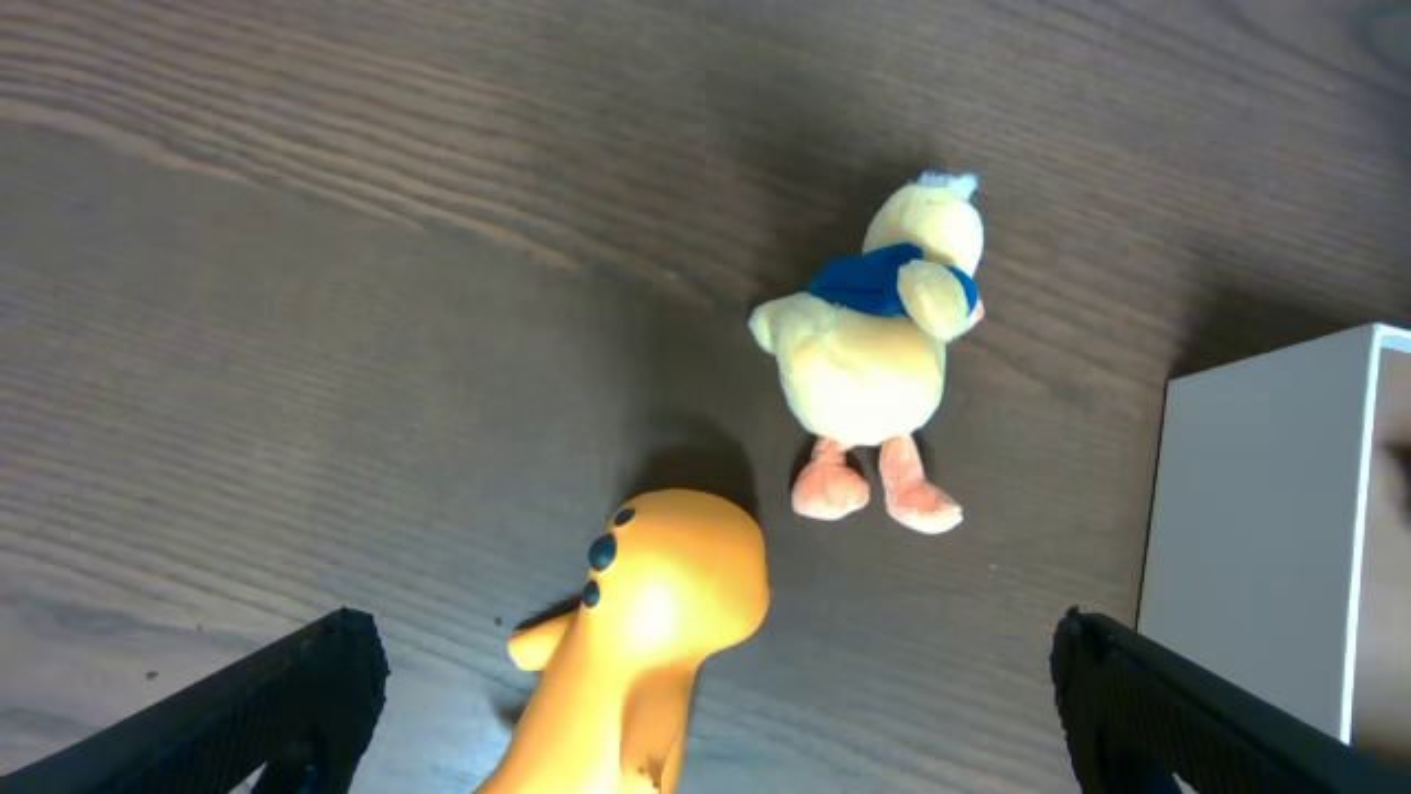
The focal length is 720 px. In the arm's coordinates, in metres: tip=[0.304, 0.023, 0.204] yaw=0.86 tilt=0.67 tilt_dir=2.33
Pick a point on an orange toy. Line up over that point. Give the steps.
Orange toy: at (673, 605)
Where the gripper would land: (670, 587)
Gap right in the picture: about 0.001 m
Gap up in the picture: about -0.006 m
Picture right, in the arm's axes = (cos(yaw), sin(yaw)) = (cos(0.86), sin(0.86)) = (0.652, 0.758)
Picture up, in the arm's axes = (-sin(yaw), cos(yaw)) = (-0.758, 0.652)
Move = gap right * picture right + gap up * picture up = 0.001 * (0.652, 0.758) + (-0.006) * (-0.758, 0.652) = (0.005, -0.003) m
Target = tip + move = (0.304, 0.023) + (0.005, -0.003) = (0.309, 0.020) m
Length of the move = sqrt(0.005^2 + (-0.003)^2) = 0.006 m
Lined up to begin with (within 0.02 m)? 0.006 < 0.02, so yes
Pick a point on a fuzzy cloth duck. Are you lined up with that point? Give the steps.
Fuzzy cloth duck: at (854, 334)
Where the gripper would land: (670, 587)
Gap right in the picture: about 0.065 m
Gap up in the picture: about 0.090 m
Picture right, in the arm's axes = (cos(yaw), sin(yaw)) = (cos(0.86), sin(0.86)) = (0.652, 0.758)
Picture up, in the arm's axes = (-sin(yaw), cos(yaw)) = (-0.758, 0.652)
Move = gap right * picture right + gap up * picture up = 0.065 * (0.652, 0.758) + 0.090 * (-0.758, 0.652) = (-0.026, 0.108) m
Target = tip + move = (0.304, 0.023) + (-0.026, 0.108) = (0.278, 0.131) m
Length of the move = sqrt((-0.026)^2 + 0.108^2) = 0.111 m
Lined up (within 0.02 m)? 0.111 >= 0.02, so no
